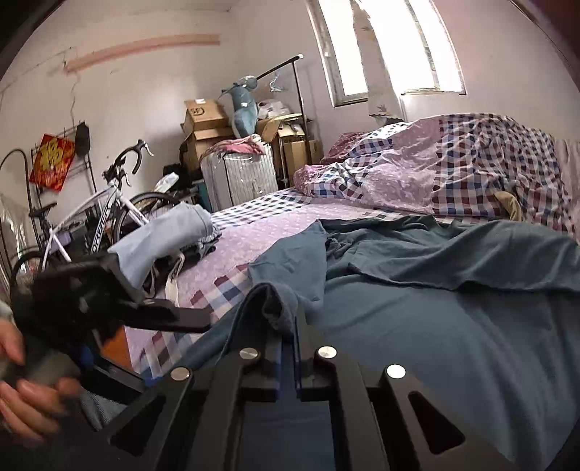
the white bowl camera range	Not in frame.
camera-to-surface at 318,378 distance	6.8 cm.
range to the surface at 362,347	18.4 cm.
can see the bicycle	Yes.
